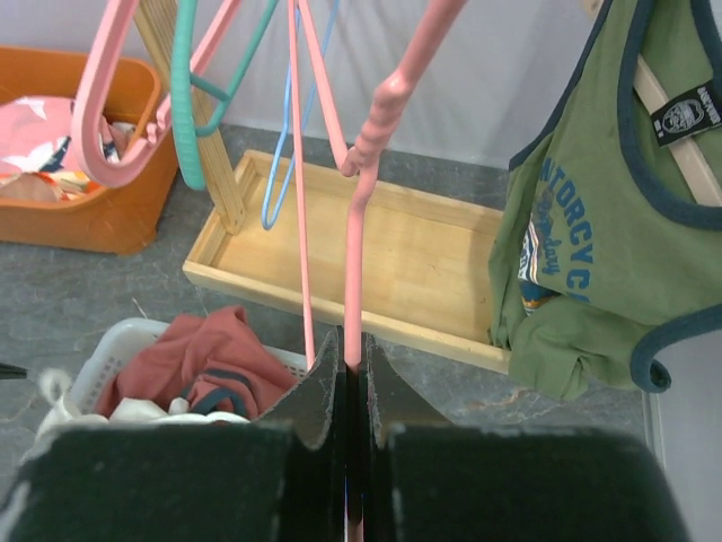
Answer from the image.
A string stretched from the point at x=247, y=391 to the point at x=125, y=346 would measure 18.7 cm.
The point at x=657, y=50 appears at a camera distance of 35.4 cm.
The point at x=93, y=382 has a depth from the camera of 50.7 cm.
